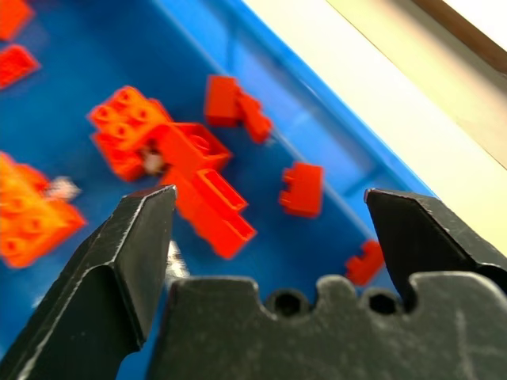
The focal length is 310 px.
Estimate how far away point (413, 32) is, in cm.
24.1
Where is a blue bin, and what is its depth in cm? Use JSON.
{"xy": [93, 47], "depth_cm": 22.1}
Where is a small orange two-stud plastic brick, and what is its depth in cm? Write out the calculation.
Pixel: (302, 198)
Edge pixels: (298, 215), (306, 164)
Size in the image = √((306 − 298)² + (215 − 164)²) = 52 px
Physical size ≈ 3.1 cm
Depth = focal length × physical size / size in the image = 310 × 3.1 / 52 = 18.5 cm
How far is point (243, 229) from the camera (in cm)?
16.5
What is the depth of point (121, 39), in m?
0.22
